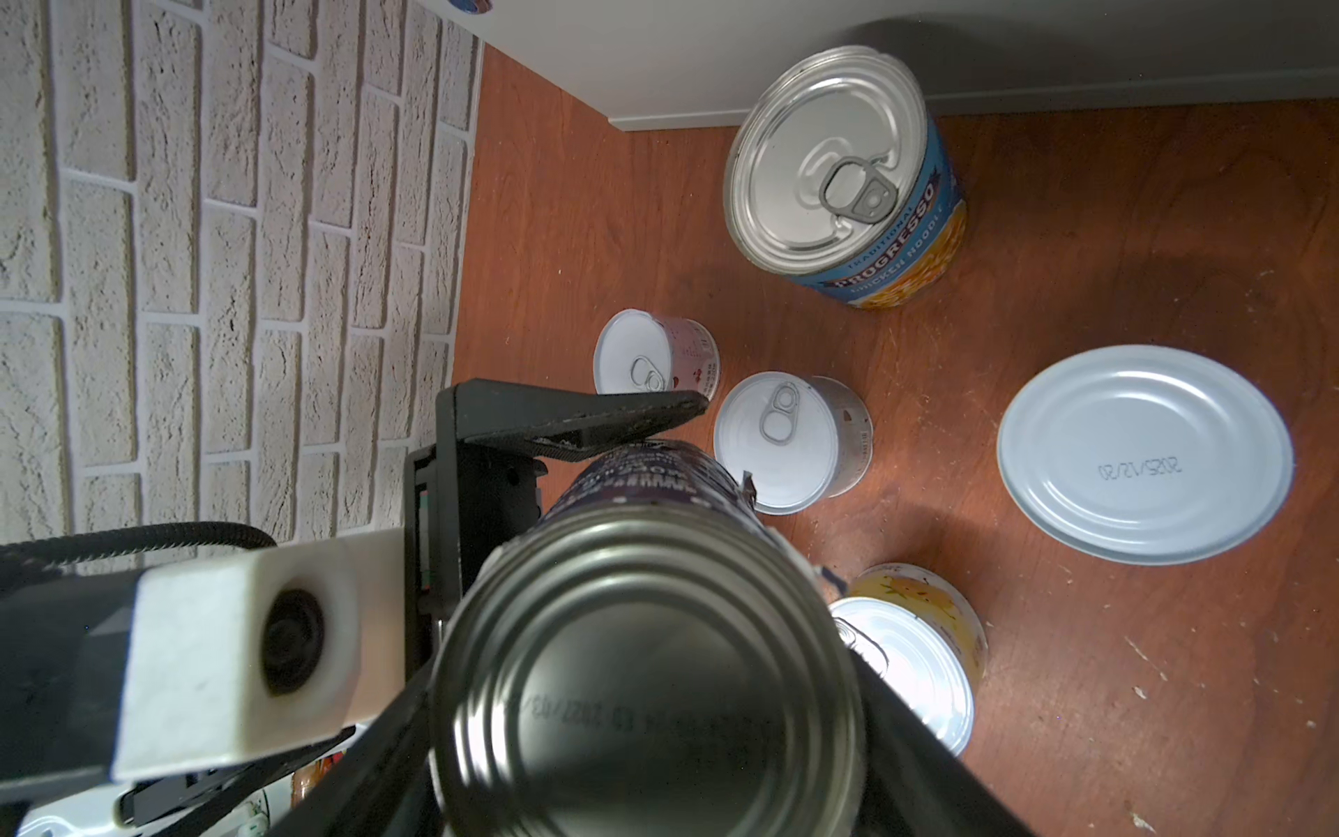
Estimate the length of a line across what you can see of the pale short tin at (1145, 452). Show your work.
Actual span: about 7.4 cm
Edge pixels: (1145, 345), (1145, 564)
Span in the image = 564 - 345 = 219 px
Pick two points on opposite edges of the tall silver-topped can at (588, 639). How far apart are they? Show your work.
Actual span: about 6.4 cm
Edge pixels: (445, 639), (840, 639)
Span in the image = 840 - 445 = 395 px
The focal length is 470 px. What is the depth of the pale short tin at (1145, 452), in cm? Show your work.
Depth = focal length * actual span / span in the image = 470 * 7.4 / 219 = 15.9 cm
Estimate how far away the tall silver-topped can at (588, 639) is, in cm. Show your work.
Depth = focal length * actual span / span in the image = 470 * 6.4 / 395 = 7.6 cm
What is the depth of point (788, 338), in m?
0.322
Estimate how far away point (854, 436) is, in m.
0.263
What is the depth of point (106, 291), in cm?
44.5
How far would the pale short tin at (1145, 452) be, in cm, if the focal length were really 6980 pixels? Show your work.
Depth = focal length * actual span / span in the image = 6980 * 7.4 / 219 = 235.9 cm
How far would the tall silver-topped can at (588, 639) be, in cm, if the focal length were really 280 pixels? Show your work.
Depth = focal length * actual span / span in the image = 280 * 6.4 / 395 = 4.5 cm
